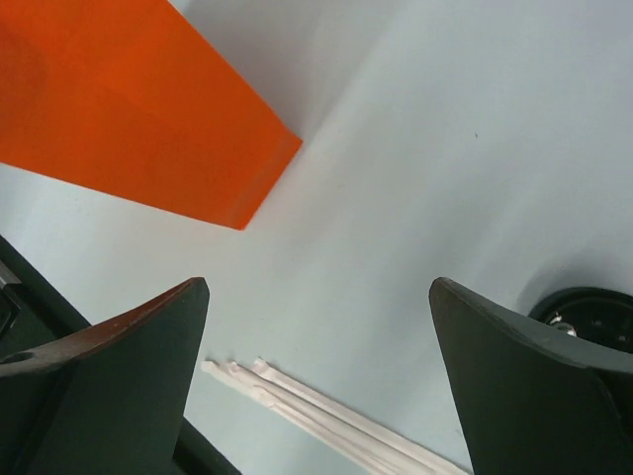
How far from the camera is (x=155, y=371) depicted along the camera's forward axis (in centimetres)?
10.4

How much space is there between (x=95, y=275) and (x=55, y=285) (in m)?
0.06

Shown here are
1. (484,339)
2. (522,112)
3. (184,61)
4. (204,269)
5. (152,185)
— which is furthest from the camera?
(204,269)

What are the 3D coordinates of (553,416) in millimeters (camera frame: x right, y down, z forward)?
(43, 33, 72)

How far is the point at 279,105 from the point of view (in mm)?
399

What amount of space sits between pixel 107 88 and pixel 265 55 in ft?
0.83

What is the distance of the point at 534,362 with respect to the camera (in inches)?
3.04

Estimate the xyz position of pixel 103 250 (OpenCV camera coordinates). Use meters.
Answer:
(-0.254, 0.013, 0.448)

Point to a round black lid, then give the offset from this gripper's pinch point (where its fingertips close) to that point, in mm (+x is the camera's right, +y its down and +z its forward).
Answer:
[593, 317], offset (192, 37, 118)

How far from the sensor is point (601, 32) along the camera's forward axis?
31.9cm

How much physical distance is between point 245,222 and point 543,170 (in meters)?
0.27

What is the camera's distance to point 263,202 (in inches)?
15.49

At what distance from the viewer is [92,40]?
176 millimetres

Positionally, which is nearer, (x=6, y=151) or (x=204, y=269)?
(x=6, y=151)

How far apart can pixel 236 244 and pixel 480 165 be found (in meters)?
0.24

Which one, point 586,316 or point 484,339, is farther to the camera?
point 586,316

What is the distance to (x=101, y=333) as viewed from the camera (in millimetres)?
91

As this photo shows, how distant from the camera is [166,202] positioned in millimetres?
280
